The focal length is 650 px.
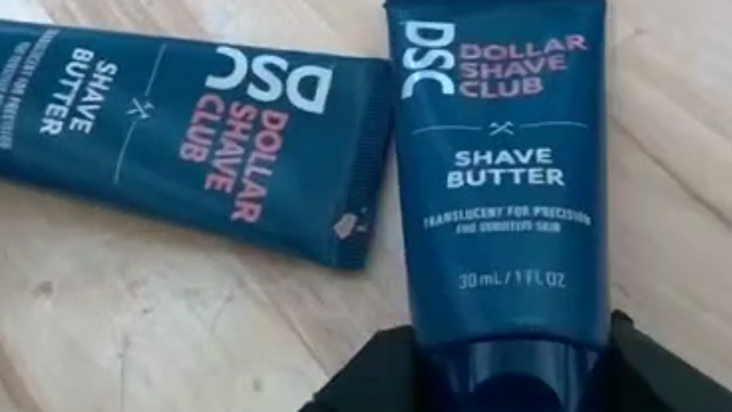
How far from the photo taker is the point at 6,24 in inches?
5.26

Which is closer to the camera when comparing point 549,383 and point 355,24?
point 549,383

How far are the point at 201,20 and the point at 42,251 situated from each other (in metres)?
0.061

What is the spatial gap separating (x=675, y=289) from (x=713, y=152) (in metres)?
0.028

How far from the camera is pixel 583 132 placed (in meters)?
0.096

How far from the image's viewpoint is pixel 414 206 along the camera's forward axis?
99 mm

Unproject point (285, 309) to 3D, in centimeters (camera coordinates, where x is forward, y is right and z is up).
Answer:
(12.0, -1.4, -1.9)

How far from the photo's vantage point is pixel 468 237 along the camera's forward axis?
0.301ft

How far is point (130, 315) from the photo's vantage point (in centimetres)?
12.6

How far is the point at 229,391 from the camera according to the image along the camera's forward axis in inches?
4.50

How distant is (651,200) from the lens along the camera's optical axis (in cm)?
11.3

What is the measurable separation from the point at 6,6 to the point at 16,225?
6.1 cm

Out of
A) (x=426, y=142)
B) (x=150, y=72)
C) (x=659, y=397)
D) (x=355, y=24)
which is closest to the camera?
(x=659, y=397)

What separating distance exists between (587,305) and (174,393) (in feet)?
0.240

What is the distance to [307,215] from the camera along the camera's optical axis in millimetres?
117

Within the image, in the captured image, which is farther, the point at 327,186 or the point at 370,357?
the point at 327,186

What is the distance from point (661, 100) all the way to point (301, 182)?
7.0 centimetres

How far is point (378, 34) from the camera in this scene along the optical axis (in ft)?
0.468

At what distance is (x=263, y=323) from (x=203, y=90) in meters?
0.044

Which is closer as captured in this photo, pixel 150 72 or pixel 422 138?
pixel 422 138

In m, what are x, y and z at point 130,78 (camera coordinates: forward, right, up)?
(0.124, -0.042, 0.023)

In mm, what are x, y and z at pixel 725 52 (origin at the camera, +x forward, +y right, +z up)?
(120, 71, 30)

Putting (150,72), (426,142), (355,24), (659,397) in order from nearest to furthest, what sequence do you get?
(659,397)
(426,142)
(150,72)
(355,24)
